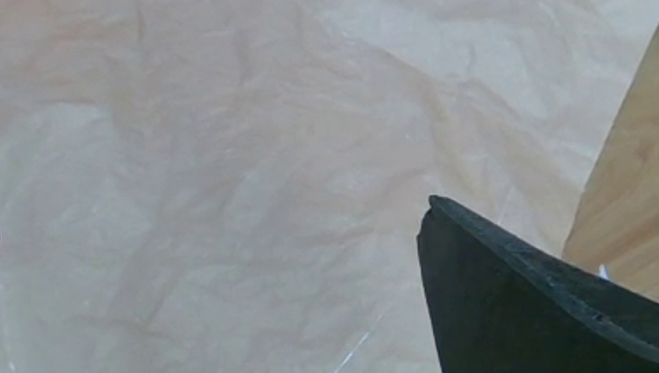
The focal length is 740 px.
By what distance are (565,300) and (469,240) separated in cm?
2.9

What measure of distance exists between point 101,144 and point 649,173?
29.3cm

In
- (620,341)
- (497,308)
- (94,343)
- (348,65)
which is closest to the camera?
(620,341)

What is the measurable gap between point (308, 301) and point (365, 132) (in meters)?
0.095

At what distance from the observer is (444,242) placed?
0.140m

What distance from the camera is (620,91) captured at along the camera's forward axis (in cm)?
43.3

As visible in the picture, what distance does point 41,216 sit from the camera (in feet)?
1.132

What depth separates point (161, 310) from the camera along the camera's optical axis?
0.349 m

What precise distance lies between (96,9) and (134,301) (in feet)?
0.524

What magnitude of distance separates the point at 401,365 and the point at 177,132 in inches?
6.22

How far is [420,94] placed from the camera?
412mm

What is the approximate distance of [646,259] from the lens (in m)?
0.413

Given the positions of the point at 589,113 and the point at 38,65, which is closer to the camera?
the point at 38,65

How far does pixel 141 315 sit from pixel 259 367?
6.0 centimetres

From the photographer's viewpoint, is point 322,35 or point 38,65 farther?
point 322,35

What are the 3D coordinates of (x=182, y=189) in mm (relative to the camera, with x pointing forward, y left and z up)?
(368, 75, -1)

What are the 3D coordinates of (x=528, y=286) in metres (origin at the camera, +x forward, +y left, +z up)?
(0.106, -0.026, -0.013)

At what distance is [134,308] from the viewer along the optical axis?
0.346 m

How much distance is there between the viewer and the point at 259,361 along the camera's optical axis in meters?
0.354

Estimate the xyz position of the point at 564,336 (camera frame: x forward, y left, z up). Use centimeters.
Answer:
(9.6, -2.8, -1.8)

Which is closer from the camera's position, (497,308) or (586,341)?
(586,341)

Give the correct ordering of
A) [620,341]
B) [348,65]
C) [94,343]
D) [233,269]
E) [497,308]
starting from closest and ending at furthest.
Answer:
[620,341], [497,308], [94,343], [233,269], [348,65]

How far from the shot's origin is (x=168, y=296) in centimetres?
35.2
